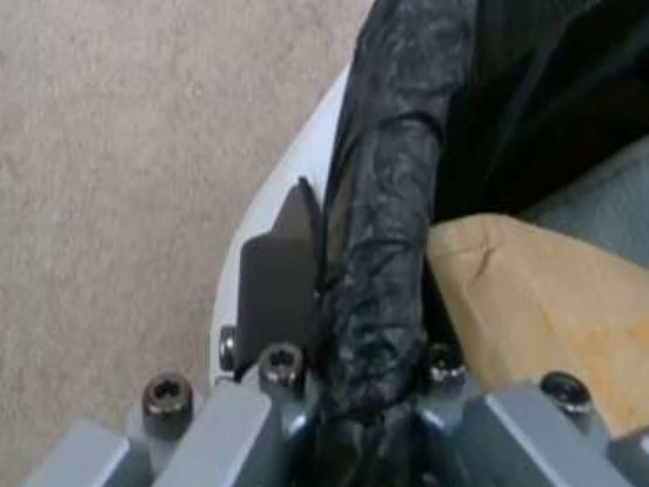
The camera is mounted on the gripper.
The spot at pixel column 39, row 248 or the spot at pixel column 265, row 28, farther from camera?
spot at pixel column 265, row 28
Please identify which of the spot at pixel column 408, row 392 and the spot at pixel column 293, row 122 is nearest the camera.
spot at pixel column 408, row 392
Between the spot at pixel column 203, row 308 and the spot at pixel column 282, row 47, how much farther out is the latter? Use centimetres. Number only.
6.7
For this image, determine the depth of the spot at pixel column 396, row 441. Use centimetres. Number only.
9.5
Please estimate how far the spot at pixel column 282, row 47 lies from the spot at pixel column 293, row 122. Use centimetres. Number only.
4.9
